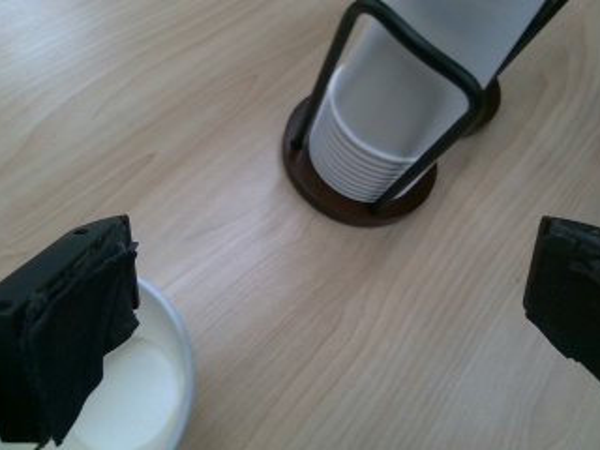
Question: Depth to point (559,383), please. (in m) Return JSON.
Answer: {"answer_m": 0.247}

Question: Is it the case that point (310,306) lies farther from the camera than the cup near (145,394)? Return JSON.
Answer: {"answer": true}

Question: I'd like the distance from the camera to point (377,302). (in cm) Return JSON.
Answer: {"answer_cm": 24.5}

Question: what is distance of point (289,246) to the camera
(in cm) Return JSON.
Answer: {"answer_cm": 25.0}

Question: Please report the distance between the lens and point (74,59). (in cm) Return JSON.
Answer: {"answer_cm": 27.5}

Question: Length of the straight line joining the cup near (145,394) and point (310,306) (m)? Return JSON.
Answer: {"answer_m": 0.098}

